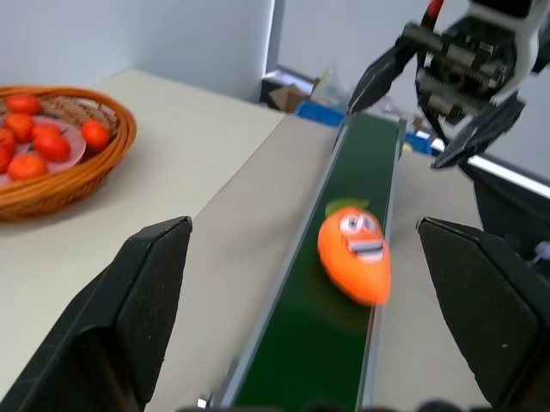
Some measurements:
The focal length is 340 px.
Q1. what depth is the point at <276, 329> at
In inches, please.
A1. About 9.8 inches.

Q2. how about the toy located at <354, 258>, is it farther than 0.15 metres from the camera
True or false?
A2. true

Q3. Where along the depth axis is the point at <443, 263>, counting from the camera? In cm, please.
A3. Looks like 9.0 centimetres.

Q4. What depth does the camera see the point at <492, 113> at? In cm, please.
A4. Approximately 20.6 centimetres.

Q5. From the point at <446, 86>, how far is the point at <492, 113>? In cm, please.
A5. About 3.6 centimetres apart.

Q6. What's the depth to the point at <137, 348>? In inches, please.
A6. Estimated at 2.5 inches.

